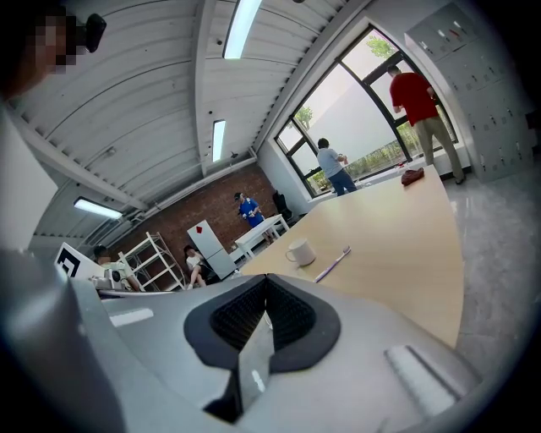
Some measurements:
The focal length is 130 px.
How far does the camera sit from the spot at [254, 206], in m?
3.07 m.
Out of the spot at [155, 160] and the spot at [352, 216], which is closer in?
The spot at [352, 216].
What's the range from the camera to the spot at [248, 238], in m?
1.80 m.
